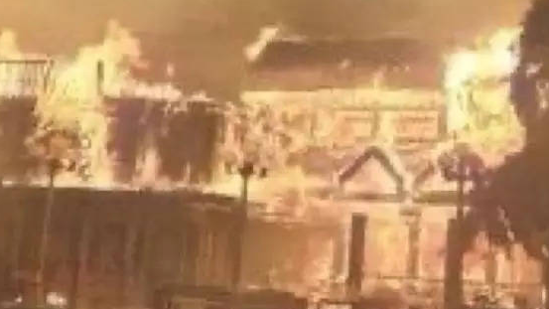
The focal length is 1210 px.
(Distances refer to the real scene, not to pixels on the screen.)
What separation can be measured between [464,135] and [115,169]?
17.6 ft

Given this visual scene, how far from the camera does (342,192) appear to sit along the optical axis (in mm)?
17690

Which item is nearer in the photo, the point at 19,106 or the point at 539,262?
the point at 539,262

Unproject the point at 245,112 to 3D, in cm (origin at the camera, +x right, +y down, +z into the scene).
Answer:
(-43, -64, 1860)

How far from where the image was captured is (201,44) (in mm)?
18509

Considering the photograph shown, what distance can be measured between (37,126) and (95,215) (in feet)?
6.54

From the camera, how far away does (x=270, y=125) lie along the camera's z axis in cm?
1834

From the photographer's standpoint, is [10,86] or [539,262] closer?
[539,262]

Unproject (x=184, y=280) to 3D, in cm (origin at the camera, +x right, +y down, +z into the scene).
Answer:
(-124, 175, 1702)

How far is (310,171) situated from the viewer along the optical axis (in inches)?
705

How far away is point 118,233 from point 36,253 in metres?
1.22

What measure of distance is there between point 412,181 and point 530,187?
1.96m

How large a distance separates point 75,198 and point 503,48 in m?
6.67

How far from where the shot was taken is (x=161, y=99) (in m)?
19.0

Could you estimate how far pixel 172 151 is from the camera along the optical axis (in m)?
18.7

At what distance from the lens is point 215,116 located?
61.6ft

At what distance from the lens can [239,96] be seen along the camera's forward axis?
1868cm

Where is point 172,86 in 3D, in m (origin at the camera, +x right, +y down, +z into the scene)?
(-1.55, -1.03, 18.80)

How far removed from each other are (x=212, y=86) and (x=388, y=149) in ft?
10.1

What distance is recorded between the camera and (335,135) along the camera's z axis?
59.4ft
